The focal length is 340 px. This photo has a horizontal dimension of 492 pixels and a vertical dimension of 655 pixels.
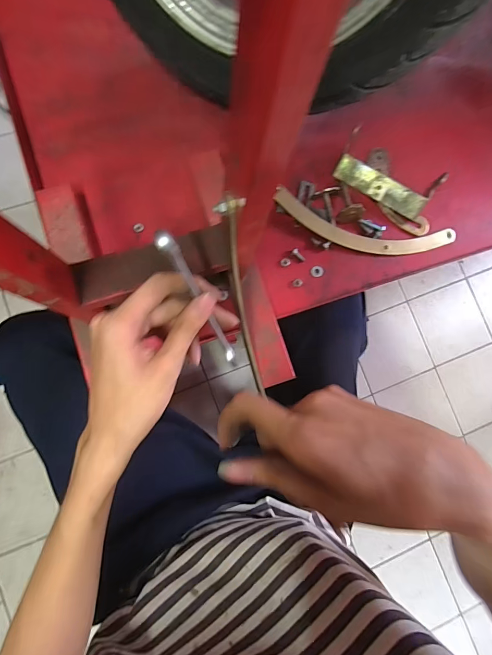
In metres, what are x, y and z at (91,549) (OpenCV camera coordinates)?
(-0.121, 0.174, 0.267)

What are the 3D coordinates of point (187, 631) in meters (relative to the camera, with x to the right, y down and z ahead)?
(-0.059, 0.304, 0.341)

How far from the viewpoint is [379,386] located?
0.943m

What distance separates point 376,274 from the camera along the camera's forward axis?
44.9 cm

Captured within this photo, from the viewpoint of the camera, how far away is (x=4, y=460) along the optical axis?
828 mm

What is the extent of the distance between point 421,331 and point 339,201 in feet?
2.207

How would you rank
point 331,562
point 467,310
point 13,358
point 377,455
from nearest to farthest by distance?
point 377,455 < point 331,562 < point 13,358 < point 467,310

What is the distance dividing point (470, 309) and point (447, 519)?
40.27 inches

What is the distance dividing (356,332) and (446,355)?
0.645 meters

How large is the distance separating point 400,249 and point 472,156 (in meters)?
0.192

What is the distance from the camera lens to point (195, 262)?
0.308 meters

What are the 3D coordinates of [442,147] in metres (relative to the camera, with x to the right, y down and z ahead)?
(0.282, -0.258, 0.488)

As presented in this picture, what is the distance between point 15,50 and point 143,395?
509mm

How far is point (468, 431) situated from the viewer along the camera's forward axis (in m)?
0.961

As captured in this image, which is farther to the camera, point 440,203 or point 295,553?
point 440,203

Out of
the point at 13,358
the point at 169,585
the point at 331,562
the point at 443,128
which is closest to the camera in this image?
the point at 331,562

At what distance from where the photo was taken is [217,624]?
1.089 feet

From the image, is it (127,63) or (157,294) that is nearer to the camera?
(157,294)

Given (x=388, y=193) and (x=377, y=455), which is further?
(x=388, y=193)

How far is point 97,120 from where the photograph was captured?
0.439m

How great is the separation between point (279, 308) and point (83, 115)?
356 mm

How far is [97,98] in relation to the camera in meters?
0.447

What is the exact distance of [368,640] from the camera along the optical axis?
0.250m
